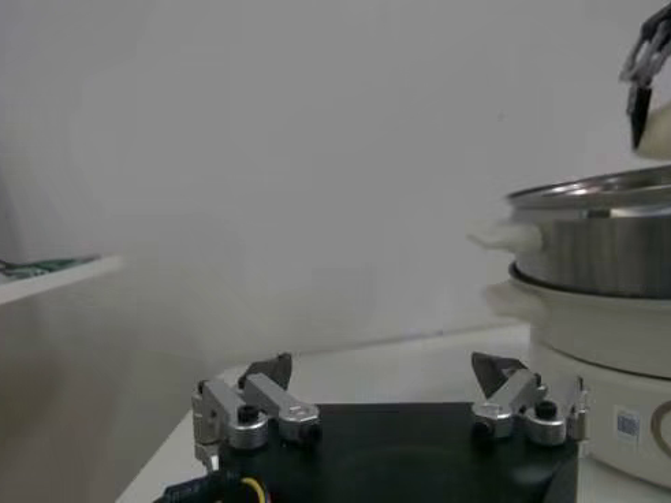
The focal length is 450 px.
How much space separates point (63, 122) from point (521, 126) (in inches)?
27.47

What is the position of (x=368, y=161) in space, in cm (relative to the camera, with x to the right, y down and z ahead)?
(5.1, -13.6, 68.6)

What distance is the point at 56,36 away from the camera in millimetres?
687

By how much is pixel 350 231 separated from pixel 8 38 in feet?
1.915

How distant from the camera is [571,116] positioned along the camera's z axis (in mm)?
653

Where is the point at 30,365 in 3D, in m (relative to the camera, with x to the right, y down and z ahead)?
(-0.509, 0.191, 0.772)

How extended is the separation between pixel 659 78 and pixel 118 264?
83.0 cm

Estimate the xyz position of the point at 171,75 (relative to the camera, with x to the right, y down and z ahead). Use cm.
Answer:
(-24.5, -26.3, 68.6)

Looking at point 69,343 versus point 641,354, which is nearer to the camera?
point 641,354

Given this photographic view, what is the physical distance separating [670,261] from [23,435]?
3.157ft

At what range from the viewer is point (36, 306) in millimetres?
755

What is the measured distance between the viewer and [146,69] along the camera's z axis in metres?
0.687

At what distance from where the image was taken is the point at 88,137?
0.708m

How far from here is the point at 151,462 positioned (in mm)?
485

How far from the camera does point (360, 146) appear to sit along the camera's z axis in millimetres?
683

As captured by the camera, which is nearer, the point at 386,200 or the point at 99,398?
the point at 386,200

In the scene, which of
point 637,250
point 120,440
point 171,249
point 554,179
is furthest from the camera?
point 120,440

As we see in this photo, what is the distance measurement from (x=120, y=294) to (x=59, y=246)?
12.1 centimetres

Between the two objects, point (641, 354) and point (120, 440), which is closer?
point (641, 354)

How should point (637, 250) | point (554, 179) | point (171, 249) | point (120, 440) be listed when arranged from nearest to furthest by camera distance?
point (637, 250)
point (554, 179)
point (171, 249)
point (120, 440)

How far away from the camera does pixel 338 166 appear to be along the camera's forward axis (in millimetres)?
690

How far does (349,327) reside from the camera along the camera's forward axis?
728mm

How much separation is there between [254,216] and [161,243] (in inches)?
6.15
